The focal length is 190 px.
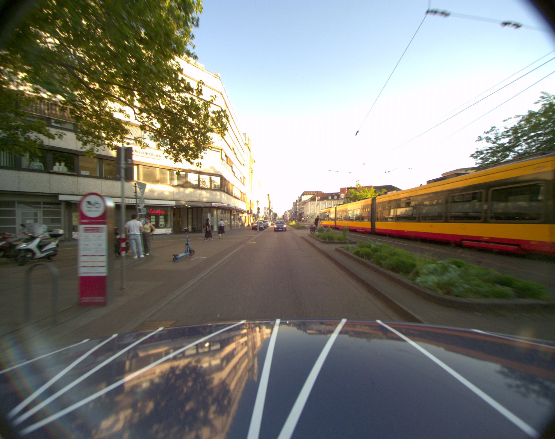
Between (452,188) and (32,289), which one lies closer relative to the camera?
(32,289)

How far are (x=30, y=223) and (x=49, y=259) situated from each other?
11.1m

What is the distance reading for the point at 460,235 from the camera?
8.55 metres

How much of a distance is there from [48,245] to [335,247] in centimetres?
1195

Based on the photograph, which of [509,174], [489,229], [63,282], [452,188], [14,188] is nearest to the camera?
[63,282]

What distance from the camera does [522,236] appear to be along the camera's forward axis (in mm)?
6338

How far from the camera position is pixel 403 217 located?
1266 cm

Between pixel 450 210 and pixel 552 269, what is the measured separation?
388 cm

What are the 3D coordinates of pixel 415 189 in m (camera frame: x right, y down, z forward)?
(8.02, -1.88, 11.40)

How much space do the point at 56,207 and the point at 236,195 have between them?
62.7 feet

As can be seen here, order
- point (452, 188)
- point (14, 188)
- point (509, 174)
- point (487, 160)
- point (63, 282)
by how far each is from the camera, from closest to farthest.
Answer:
point (63, 282) → point (509, 174) → point (452, 188) → point (14, 188) → point (487, 160)

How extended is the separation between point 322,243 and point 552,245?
298 inches

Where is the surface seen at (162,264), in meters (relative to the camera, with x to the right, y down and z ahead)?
(-4.44, 1.63, 7.44)

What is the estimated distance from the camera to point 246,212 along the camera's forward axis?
40.4 m

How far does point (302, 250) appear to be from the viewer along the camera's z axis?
33.7 ft

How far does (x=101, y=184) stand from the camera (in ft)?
51.6

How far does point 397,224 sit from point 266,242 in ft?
30.0

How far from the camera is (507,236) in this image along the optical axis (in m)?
6.76

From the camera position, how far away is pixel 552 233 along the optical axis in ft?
18.5

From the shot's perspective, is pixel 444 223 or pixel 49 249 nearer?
pixel 49 249

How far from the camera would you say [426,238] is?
1054 cm

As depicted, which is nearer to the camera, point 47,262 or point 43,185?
point 47,262

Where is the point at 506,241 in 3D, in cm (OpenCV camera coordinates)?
(795, 70, 680)
